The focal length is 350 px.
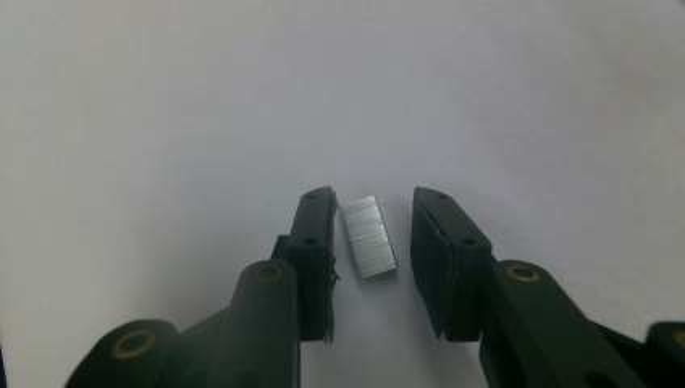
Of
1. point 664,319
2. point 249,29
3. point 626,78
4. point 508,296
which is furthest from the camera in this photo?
point 249,29

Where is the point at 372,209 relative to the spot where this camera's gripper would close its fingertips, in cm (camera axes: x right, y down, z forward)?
(0.1, -0.1, 0.1)

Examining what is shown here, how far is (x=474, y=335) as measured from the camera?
0.244 feet

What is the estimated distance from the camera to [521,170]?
11.8 centimetres

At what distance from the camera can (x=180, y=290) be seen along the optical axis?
0.119 metres

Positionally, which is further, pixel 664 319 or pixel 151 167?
pixel 151 167

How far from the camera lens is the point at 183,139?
0.133m

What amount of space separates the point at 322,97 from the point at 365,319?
0.081 m

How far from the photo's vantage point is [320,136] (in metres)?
0.129

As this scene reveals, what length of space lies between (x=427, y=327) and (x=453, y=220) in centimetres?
4.6

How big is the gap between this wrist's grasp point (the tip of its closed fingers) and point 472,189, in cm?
3.6

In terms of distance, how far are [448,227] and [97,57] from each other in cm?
15.9

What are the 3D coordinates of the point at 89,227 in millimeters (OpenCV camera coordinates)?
(-93, 12, 128)

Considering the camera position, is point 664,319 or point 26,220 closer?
point 664,319

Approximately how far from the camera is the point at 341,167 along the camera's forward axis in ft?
0.411

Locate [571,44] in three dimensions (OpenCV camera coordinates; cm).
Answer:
(8.4, -5.4, 12.7)

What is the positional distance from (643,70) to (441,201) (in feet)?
0.321

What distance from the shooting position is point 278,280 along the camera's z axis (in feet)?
0.208

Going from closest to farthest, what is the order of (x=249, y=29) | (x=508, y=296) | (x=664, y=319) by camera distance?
(x=508, y=296) → (x=664, y=319) → (x=249, y=29)

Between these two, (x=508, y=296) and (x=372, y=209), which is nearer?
(x=508, y=296)

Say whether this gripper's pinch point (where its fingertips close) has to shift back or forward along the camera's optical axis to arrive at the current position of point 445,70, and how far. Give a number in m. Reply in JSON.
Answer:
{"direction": "forward", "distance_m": 0.018}

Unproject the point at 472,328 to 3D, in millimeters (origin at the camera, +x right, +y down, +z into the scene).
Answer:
(28, 29, 74)

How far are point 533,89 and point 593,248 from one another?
0.057 meters

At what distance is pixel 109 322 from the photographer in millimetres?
119

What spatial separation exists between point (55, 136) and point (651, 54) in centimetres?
22.6

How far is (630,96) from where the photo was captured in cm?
12.0

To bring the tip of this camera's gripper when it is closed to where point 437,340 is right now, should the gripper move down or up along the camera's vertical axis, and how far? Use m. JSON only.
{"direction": "down", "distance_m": 0.039}
